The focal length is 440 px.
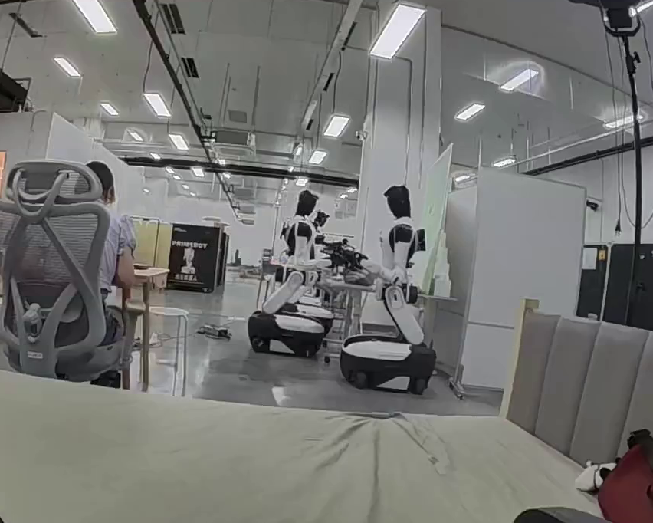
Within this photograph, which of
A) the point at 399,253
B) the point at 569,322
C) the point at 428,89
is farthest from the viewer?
the point at 428,89

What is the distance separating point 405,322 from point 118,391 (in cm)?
223.2

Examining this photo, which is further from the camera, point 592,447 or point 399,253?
point 399,253

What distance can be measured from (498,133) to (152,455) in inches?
277.36

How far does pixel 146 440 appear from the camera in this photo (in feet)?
2.61

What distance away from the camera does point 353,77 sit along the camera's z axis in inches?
243.04

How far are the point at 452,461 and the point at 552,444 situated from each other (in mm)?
343

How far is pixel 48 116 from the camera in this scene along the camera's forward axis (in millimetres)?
5073

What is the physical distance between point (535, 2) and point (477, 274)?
3.83 m

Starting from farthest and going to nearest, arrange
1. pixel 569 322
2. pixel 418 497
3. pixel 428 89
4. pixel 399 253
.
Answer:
pixel 428 89 → pixel 399 253 → pixel 569 322 → pixel 418 497

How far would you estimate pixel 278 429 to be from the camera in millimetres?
976

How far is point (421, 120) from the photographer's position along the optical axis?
5612 mm

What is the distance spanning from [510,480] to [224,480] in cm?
59.4

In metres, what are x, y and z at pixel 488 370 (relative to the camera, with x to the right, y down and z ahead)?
(1.219, 0.776, 3.048)

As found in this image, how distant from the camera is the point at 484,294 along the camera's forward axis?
3.06m

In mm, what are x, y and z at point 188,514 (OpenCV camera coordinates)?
(-203, 389, 570)

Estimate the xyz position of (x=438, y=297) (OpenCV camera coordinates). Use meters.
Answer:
(0.898, 0.272, 3.408)

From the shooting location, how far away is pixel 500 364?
304.4 centimetres

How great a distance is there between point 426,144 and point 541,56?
247.4 cm

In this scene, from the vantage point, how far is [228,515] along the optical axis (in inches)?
22.98

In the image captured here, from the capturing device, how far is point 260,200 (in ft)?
21.70

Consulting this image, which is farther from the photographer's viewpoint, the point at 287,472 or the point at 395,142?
the point at 395,142
